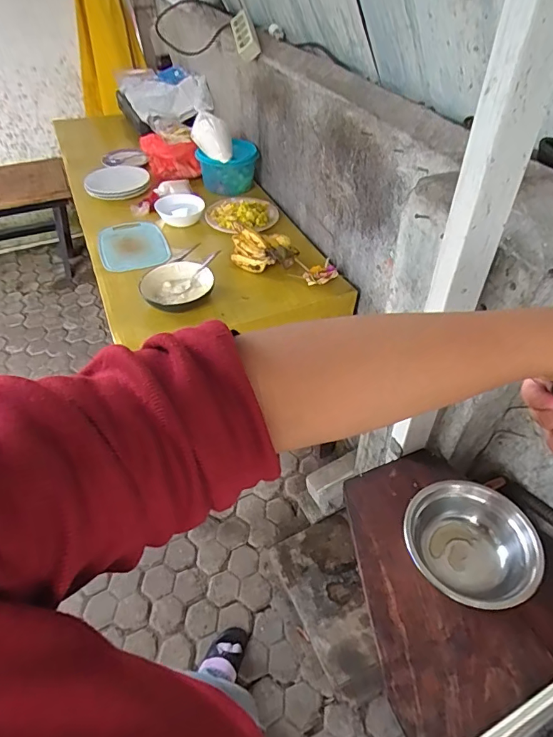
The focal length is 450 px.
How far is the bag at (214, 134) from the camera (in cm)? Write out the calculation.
Edges: (211, 113), (211, 159)
Physical span ≈ 14.1 cm
Span in pixels = 159 − 113 = 46 px
Depth = focal length × physical span / span in pixels = 450 × 14.1 / 46 = 137.9 cm
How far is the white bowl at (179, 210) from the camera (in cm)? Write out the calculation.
Edges: (154, 208), (205, 208)
Physical span ≈ 15.3 cm
Span in pixels = 205 − 154 = 51 px
Depth = focal length × physical span / span in pixels = 450 × 15.3 / 51 = 135.0 cm
